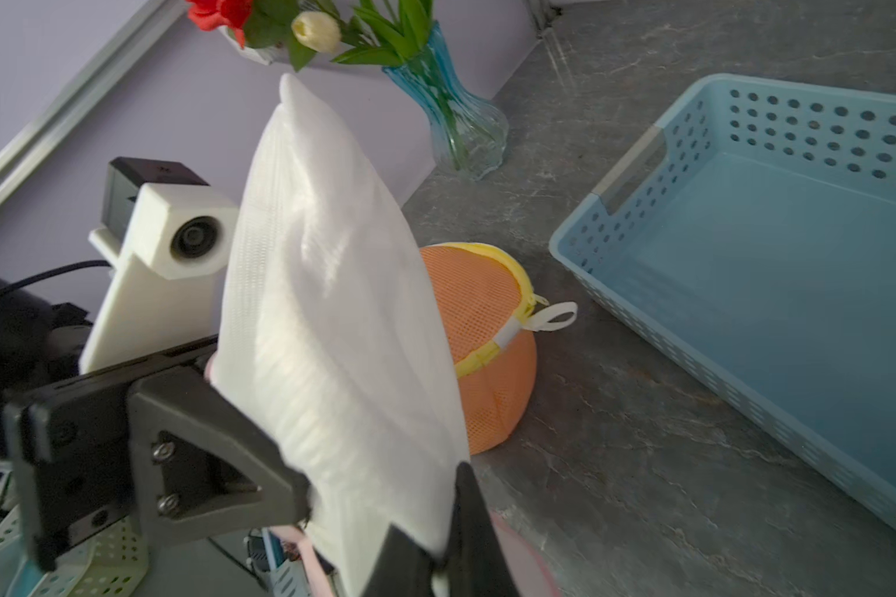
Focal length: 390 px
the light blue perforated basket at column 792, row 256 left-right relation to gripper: right
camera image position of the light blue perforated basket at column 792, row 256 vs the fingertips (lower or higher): higher
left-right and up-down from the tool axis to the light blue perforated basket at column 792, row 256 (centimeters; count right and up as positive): [28, -5]
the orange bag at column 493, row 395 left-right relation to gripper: right
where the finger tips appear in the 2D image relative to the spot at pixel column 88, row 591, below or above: above
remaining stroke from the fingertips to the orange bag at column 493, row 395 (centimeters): 19
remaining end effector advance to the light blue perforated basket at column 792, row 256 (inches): 9
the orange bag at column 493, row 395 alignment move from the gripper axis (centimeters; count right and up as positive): [5, -15]
